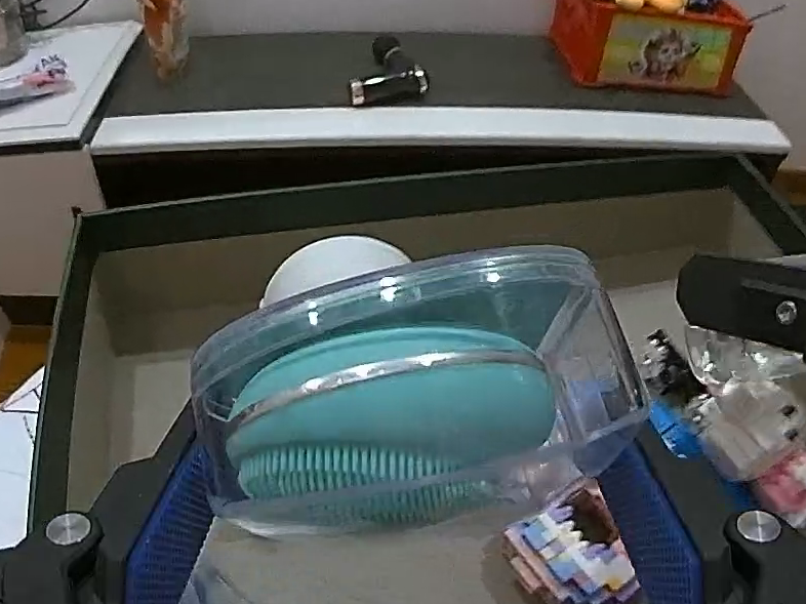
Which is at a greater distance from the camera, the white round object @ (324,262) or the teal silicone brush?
the white round object
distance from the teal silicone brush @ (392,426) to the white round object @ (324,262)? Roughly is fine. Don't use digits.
ten centimetres
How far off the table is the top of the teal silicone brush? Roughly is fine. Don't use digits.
twelve centimetres
